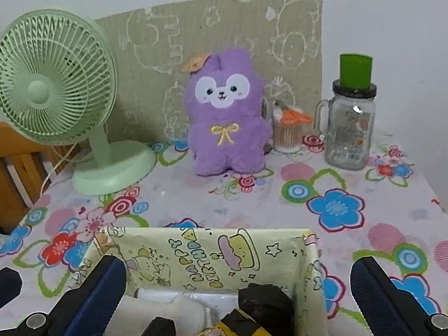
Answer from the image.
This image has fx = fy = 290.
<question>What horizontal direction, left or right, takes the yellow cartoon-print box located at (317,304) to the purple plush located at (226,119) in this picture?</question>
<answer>left</answer>
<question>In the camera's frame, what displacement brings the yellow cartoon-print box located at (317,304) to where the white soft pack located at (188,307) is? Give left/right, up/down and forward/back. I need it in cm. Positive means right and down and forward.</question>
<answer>[-9.4, +2.0, +4.3]</answer>
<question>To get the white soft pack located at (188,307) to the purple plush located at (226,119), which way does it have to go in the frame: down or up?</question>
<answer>up</answer>
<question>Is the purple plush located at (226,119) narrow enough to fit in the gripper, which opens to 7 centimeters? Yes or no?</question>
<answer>No</answer>
